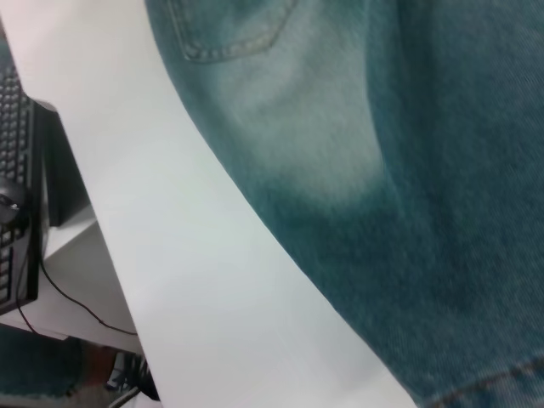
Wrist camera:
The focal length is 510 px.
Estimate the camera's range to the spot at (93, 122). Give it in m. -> Depth: 0.404m.
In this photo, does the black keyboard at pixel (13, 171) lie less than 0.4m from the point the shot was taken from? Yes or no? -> No
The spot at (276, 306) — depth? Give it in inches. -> I'd estimate 11.0in.
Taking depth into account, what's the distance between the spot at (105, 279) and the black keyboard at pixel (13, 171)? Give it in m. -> My estimate is 0.238m.
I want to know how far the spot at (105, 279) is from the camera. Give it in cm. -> That's 89.4cm.
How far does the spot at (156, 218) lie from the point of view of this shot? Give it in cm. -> 34.1cm from the camera.
